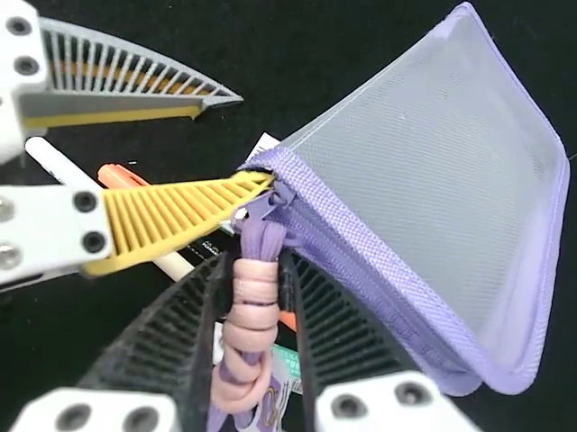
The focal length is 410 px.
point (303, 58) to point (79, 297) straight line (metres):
0.206
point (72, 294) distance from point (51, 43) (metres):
0.156
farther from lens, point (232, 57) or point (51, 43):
point (232, 57)
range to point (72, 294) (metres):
0.222
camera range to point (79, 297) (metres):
0.222
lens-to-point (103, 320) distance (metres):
0.221
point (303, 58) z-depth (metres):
0.282
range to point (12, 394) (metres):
0.208
